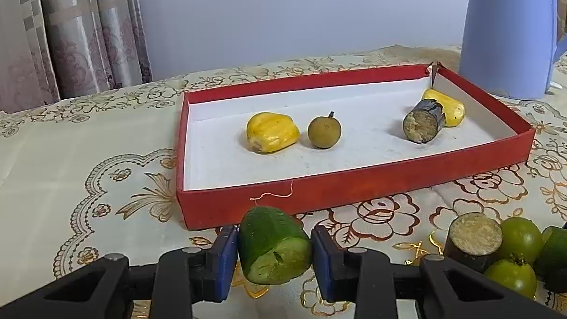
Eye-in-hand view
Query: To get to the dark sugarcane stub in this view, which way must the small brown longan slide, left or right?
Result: Right.
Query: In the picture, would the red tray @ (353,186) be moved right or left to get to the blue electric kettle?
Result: Right.
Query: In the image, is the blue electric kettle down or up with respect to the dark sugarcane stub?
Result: Up.
